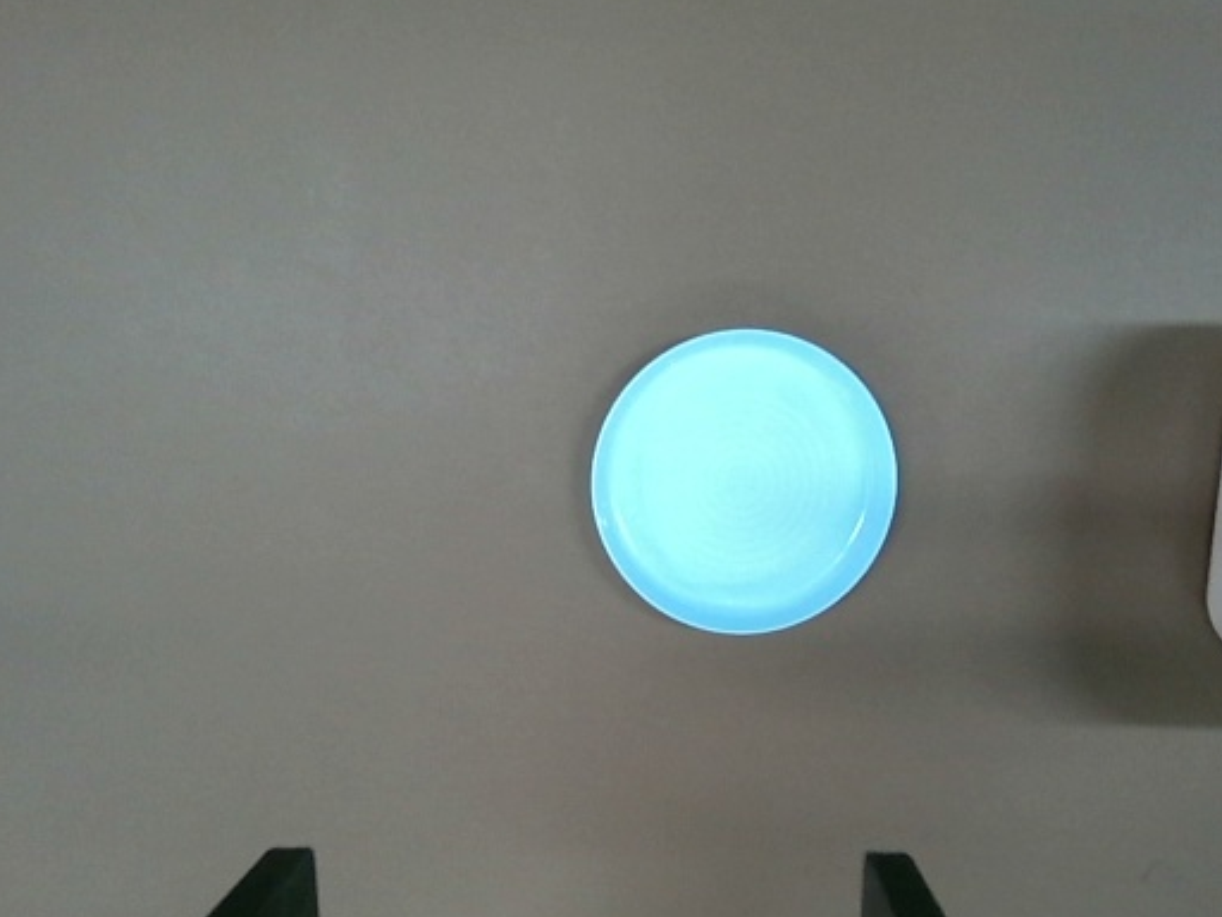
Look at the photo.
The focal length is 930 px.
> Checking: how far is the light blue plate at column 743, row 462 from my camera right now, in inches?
22.7 in
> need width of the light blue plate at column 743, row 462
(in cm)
18.6 cm
